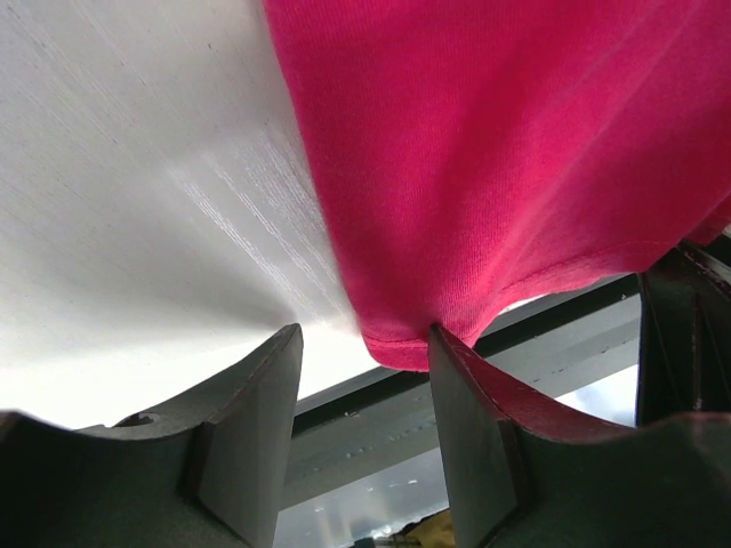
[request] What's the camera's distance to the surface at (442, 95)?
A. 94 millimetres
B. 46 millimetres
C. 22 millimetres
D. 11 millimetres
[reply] A. 94 millimetres
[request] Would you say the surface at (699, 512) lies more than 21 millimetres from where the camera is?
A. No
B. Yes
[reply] B. Yes
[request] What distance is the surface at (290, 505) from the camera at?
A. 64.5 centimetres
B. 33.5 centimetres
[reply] B. 33.5 centimetres
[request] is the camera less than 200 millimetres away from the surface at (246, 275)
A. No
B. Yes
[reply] B. Yes
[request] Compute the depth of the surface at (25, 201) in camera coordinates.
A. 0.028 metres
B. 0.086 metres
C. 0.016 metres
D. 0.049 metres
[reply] B. 0.086 metres
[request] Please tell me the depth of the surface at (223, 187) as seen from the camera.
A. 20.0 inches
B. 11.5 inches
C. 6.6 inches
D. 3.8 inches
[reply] D. 3.8 inches
